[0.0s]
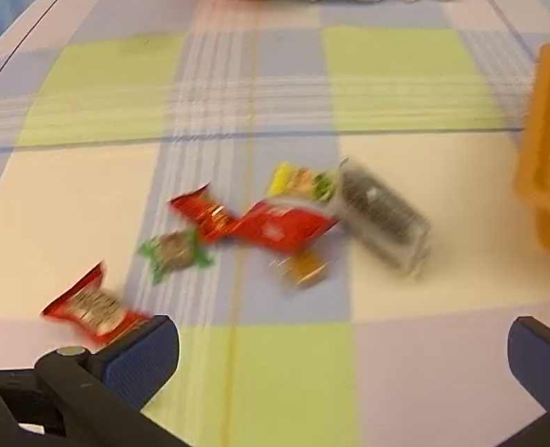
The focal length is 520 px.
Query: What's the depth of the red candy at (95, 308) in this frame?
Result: 29.4 cm
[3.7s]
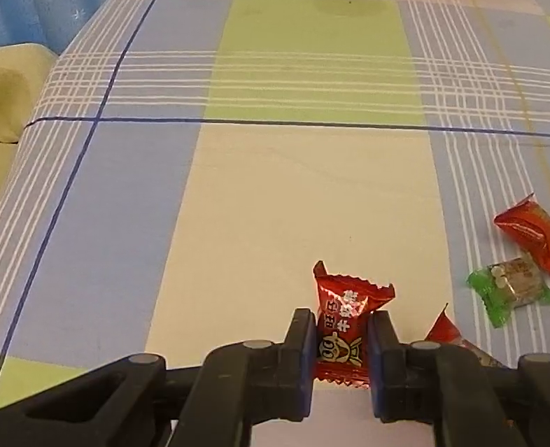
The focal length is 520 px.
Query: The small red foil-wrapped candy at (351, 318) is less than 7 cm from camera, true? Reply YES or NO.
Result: NO
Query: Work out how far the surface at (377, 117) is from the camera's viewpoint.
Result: 33.7 cm
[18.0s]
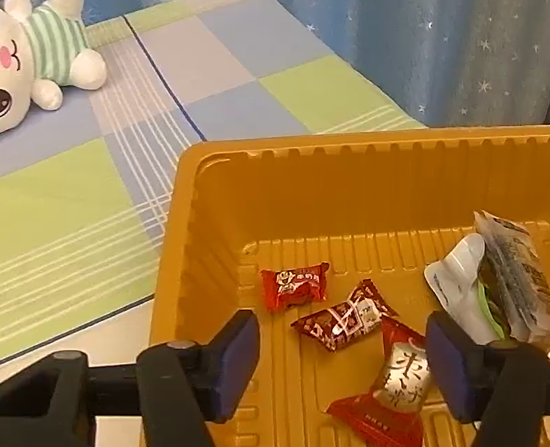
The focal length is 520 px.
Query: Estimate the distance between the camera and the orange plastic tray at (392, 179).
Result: 32.0 cm
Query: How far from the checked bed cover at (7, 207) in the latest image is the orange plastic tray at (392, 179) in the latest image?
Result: 29.6 cm
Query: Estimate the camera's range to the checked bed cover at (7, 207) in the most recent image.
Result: 38.4 cm
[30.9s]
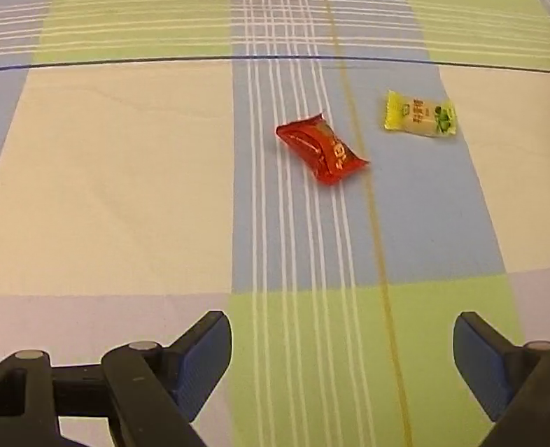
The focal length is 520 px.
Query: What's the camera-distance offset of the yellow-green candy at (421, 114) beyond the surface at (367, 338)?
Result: 7.1 cm
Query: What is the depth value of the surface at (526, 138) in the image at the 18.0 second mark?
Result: 30.2 cm
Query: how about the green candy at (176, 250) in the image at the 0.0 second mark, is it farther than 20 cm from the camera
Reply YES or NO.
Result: YES
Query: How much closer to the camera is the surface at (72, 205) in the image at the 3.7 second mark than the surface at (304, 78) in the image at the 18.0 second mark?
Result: 16.4 cm
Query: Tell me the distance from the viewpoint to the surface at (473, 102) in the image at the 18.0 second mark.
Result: 121.3 cm
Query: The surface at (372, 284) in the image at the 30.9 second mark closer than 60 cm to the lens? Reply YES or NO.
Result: YES
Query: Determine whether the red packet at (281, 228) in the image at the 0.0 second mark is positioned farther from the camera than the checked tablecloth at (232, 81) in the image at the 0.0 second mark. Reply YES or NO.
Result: NO
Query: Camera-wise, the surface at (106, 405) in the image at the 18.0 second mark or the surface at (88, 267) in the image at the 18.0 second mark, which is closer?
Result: the surface at (106, 405) in the image at the 18.0 second mark
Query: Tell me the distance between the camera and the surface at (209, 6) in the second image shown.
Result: 43.8 cm
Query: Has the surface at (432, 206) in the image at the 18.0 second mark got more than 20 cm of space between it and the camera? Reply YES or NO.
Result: YES
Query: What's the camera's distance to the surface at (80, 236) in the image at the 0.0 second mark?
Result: 37.0 cm
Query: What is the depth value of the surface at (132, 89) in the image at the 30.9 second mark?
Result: 33.0 cm
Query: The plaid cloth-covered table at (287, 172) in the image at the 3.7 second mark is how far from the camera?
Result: 31.0 cm
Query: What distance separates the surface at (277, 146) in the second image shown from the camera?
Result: 32.5 cm
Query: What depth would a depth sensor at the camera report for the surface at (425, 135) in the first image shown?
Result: 41.7 cm
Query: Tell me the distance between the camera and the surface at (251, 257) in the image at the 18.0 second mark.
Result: 34.0 cm
